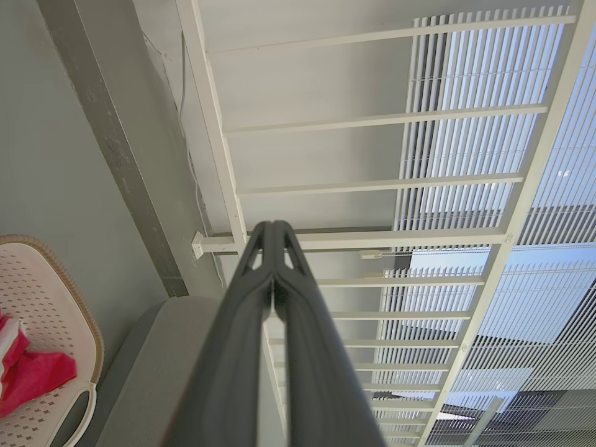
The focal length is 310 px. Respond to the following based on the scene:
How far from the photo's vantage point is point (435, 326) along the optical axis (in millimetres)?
1282

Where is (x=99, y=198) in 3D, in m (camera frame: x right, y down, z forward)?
(-0.446, -0.055, 0.630)

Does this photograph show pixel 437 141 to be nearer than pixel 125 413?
No

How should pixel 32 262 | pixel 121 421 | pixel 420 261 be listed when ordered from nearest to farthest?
1. pixel 32 262
2. pixel 121 421
3. pixel 420 261

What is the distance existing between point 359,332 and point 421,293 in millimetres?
309

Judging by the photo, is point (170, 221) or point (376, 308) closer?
point (170, 221)

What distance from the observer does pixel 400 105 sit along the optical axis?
959 mm

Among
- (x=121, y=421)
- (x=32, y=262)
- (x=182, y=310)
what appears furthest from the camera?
(x=182, y=310)

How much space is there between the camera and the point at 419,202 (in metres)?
1.002

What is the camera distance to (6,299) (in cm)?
39.6

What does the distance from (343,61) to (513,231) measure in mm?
703

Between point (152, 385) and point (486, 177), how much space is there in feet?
3.163

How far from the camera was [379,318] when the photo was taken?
1212 millimetres

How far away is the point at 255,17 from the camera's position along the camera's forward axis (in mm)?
795

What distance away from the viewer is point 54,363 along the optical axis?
41.5 centimetres

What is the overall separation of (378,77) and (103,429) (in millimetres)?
1077

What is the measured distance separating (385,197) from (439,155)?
26.6 centimetres

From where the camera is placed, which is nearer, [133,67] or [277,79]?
[133,67]

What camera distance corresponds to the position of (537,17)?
0.703 m

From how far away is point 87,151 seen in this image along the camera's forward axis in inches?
23.39

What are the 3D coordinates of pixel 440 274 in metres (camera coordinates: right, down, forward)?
(0.511, 0.182, 1.160)

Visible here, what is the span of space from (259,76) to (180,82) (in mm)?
237

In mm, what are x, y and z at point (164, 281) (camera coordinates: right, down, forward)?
(-411, 180, 898)
